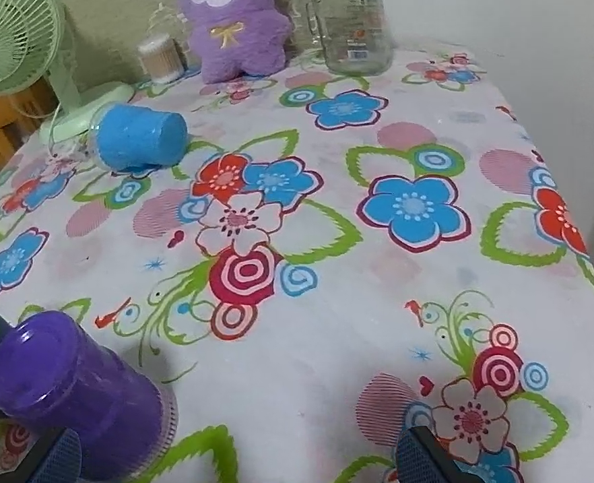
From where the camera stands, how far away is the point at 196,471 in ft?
0.572

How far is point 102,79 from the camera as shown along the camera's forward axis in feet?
2.135

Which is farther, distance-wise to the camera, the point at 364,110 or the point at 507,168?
the point at 364,110

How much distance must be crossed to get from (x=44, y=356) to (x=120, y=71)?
64.2cm

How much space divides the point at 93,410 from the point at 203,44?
1.647ft

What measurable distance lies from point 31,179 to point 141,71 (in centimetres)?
28.3

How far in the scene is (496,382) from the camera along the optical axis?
185mm

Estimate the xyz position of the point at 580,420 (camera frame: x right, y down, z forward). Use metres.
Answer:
(0.148, 0.080, 0.159)

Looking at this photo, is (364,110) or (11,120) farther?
(11,120)

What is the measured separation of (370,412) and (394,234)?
12.5 cm

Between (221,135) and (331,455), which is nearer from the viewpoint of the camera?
(331,455)

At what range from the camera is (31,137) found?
0.604m

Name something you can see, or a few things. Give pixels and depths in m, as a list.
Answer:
- purple cup [81,393]: 0.142 m

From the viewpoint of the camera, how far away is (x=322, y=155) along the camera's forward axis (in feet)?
1.165

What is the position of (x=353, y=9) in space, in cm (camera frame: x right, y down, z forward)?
(7.3, -26.9, 42.1)

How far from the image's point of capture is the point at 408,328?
21.7 cm

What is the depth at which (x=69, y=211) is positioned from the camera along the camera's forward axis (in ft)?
1.241

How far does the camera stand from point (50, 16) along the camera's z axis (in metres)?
0.407
